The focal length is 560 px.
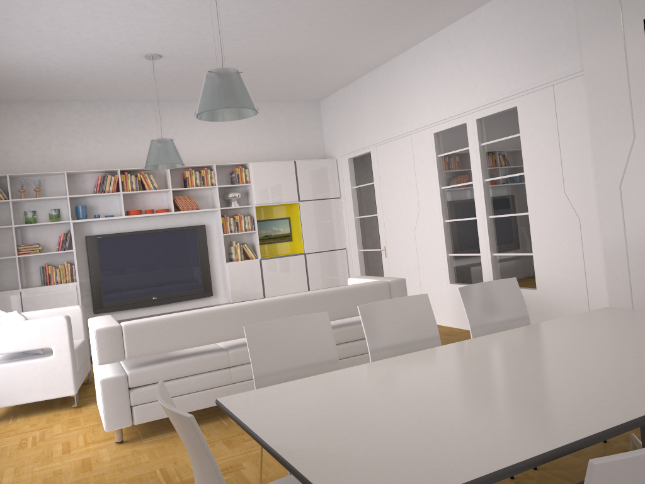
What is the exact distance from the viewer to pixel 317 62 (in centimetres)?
720

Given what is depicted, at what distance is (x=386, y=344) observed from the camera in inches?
122

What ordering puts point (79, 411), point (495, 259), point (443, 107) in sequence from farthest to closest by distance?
point (443, 107) → point (495, 259) → point (79, 411)

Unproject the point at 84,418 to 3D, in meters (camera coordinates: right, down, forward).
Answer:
(-2.00, 1.58, 4.70)

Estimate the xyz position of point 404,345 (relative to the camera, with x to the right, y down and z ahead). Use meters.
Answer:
(0.46, 0.65, 3.16)

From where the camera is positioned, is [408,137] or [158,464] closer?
[158,464]

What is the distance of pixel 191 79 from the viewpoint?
24.0ft

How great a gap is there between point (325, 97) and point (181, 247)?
3387mm

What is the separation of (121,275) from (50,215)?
121cm

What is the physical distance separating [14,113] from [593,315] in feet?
24.2

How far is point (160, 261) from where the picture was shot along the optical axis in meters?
8.02

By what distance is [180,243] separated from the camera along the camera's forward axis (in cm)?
815

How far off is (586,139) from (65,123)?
6.54 m

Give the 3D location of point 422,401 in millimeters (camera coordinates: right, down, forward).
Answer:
(359, 613, 1996)

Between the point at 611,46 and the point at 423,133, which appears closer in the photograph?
the point at 611,46

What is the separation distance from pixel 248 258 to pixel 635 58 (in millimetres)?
5877

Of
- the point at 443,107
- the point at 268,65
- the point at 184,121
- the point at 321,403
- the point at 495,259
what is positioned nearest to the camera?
the point at 321,403

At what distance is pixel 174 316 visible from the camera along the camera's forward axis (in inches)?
163

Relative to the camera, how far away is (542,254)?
545cm

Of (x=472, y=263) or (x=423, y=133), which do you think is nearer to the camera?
(x=472, y=263)

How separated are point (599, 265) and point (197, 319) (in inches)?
136

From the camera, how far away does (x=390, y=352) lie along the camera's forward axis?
3.11m

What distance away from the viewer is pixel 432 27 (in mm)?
6326
